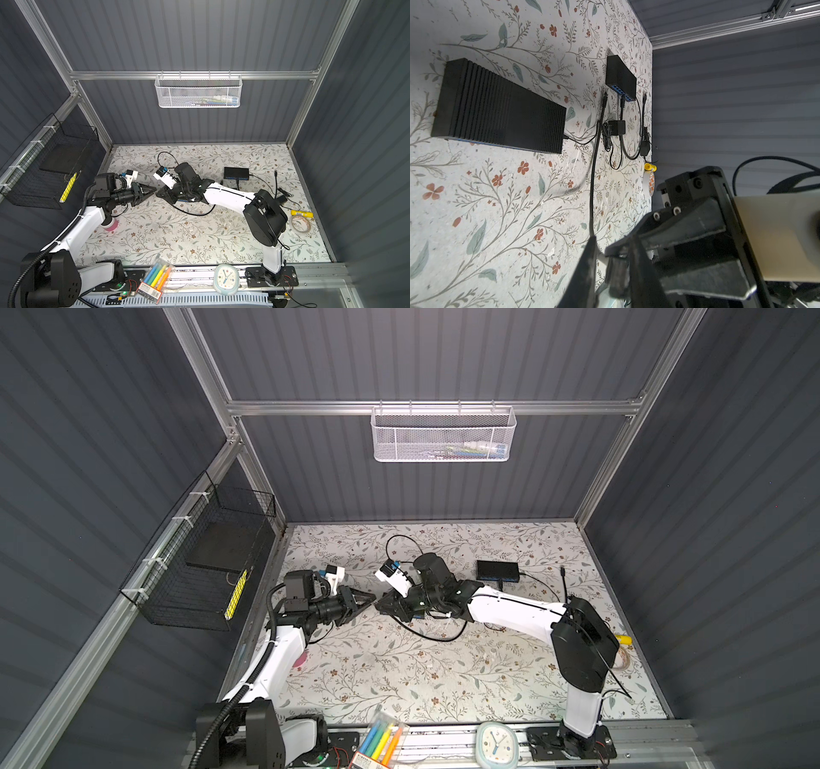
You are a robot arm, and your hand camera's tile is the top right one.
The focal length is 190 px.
[request] Distance from the jaw tips to the switch box located at [499, 118] along the approach axis?
(a) 23.7 cm
(b) 12.4 cm
[reply] (b) 12.4 cm
[request] the move, not forward, that aims the claw at the switch box located at [499, 118]?
(a) 11.4 cm to the right, 1.4 cm up
(b) 11.4 cm to the left, 1.4 cm up
[reply] (b) 11.4 cm to the left, 1.4 cm up
